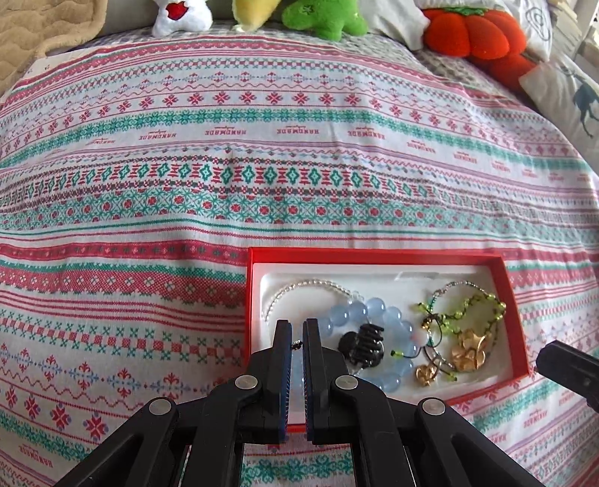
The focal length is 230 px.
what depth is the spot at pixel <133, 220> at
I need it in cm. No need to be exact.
19 cm
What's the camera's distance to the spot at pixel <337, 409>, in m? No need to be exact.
0.07 m
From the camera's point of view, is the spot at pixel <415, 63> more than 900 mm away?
no
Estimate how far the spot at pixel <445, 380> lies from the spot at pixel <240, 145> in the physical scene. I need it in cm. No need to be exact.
25 cm
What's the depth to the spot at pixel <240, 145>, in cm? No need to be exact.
24 cm
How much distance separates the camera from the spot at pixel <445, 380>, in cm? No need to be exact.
14 cm
